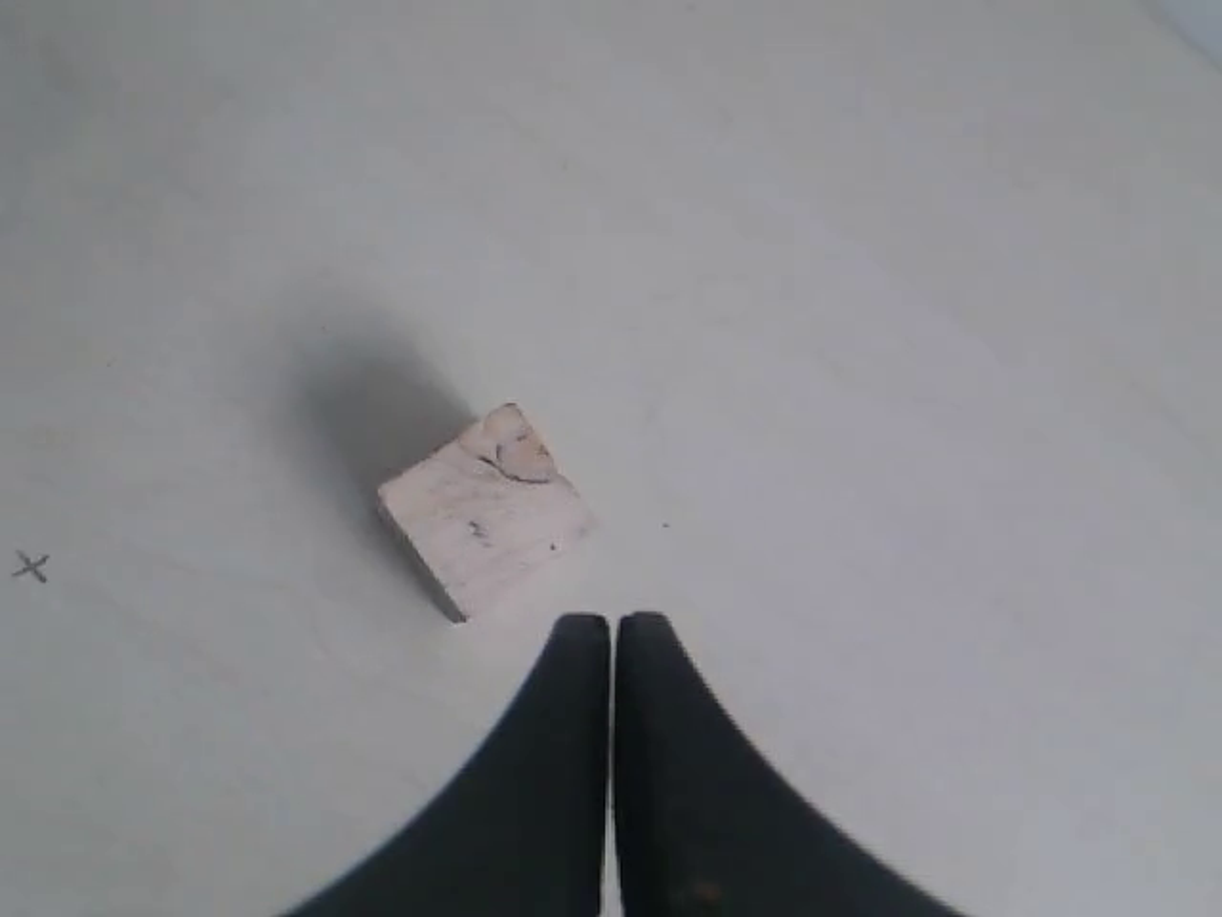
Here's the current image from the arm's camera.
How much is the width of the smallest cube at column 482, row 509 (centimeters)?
3.9
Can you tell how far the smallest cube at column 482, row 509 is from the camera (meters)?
0.222
